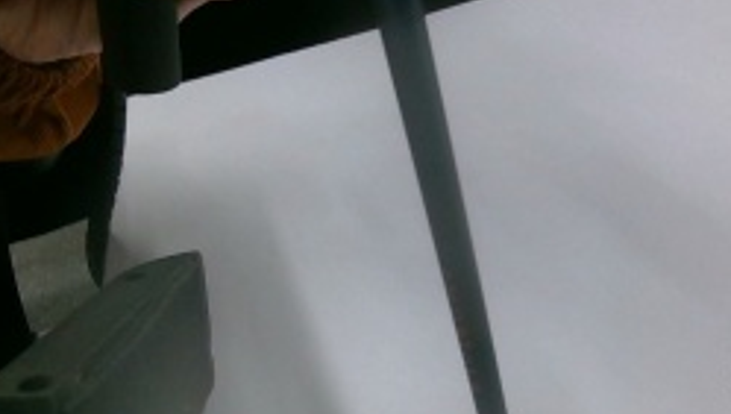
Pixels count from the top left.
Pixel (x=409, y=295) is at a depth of 27.0cm.
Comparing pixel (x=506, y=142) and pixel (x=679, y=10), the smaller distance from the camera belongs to pixel (x=506, y=142).
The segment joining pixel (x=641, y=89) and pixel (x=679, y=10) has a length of 12.3cm.
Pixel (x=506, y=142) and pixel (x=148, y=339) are 29.8cm apart.
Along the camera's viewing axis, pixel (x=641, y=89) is 36.5cm out.
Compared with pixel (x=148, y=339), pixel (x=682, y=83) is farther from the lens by 28.1cm.
